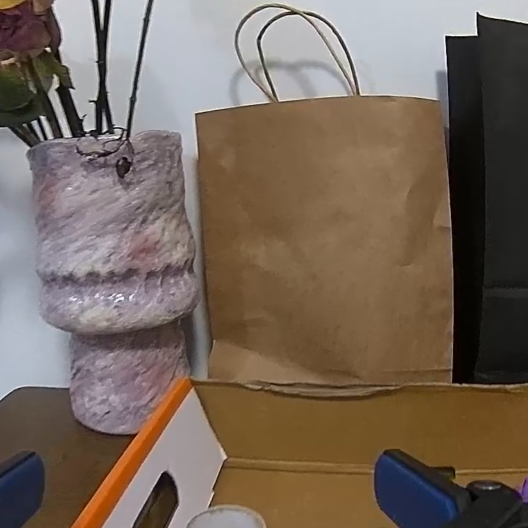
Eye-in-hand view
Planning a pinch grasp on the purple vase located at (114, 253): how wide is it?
about 12.2 centimeters
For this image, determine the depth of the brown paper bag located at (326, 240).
about 38.9 centimeters
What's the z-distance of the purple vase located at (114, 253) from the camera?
about 36.3 centimeters
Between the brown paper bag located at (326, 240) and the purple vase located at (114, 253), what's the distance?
about 16.0 centimeters
